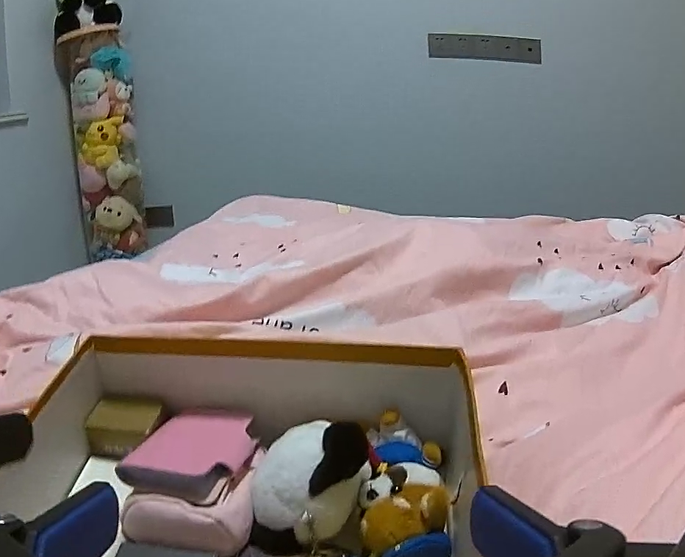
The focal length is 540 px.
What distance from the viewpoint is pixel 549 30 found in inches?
72.64

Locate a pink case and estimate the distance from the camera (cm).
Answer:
(188, 454), 36.3 cm

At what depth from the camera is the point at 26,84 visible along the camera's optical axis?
69.83 inches

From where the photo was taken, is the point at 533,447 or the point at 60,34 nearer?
the point at 533,447

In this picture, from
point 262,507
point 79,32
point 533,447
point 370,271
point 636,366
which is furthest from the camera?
point 79,32

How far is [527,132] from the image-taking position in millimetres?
1977

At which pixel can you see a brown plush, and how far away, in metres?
(405, 506), 0.335 metres

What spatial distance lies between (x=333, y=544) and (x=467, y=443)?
11.9 cm

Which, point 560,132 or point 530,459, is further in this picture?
point 560,132

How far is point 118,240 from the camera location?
2.147m

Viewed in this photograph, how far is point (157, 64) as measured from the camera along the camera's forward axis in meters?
2.063

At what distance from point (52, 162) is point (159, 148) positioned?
1.482 feet

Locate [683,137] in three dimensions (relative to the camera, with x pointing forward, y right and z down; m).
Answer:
(1.809, 1.331, -0.594)

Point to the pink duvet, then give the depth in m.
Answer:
[636,363], 0.581 m

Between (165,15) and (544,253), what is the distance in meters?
1.867

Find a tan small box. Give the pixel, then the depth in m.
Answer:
(122, 420), 0.404 m

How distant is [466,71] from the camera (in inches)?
76.89

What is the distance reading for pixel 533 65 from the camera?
1.901m

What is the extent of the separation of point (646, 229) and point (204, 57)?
171.7 centimetres

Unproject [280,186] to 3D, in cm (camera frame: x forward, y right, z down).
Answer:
(218.4, -24.3, -37.0)

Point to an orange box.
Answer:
(467, 420)

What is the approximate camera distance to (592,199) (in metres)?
1.990
